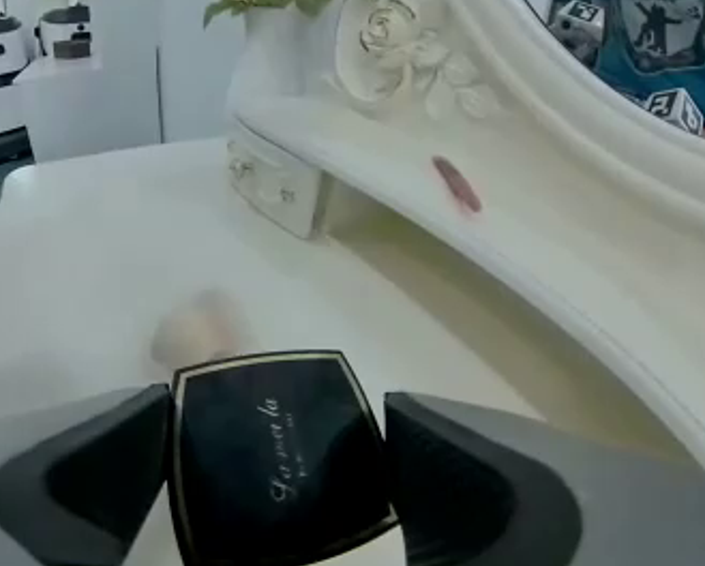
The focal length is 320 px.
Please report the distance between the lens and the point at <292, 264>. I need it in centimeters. ~27.2 centimeters
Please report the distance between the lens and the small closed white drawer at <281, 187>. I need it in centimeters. ~27.8 centimeters
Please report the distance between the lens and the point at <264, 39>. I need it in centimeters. ~34.1 centimeters
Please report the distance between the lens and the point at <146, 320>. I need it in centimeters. ~19.2 centimeters
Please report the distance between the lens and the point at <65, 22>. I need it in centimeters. ~120.2 centimeters
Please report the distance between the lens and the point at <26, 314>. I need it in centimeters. ~15.8 centimeters
